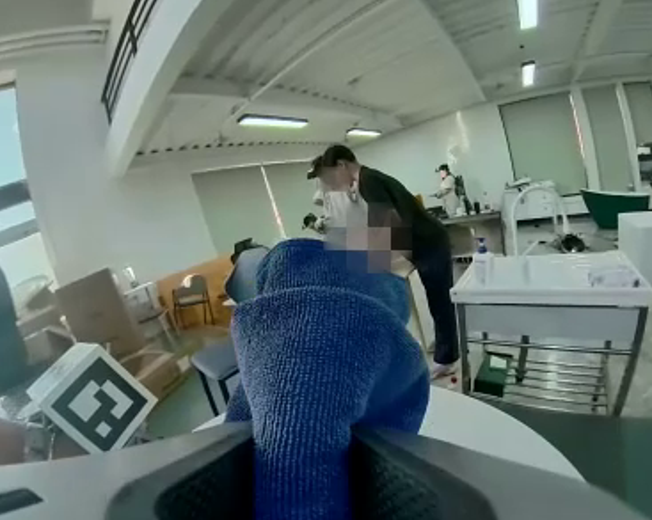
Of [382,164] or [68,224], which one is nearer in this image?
[68,224]

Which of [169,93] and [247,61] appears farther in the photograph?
[247,61]

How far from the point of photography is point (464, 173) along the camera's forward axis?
211.85 inches

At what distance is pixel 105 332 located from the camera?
1.973 metres

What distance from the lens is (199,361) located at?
1.158m

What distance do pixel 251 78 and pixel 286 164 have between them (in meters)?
3.068

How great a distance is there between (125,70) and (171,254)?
2593 millimetres

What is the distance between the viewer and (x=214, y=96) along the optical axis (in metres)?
2.399

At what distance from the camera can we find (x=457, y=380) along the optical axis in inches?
50.36

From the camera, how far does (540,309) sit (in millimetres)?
783

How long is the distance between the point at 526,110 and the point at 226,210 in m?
6.031

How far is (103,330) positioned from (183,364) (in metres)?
0.838

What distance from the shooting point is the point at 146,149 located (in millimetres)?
3357

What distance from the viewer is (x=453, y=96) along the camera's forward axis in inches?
175.92

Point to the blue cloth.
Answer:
[313,377]

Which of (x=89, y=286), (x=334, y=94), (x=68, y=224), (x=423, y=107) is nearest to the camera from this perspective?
(x=89, y=286)

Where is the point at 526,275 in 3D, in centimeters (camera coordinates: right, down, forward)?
(70.0, 4.1, 82.2)

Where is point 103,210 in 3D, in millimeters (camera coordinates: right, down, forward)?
(-3068, -772, 3047)
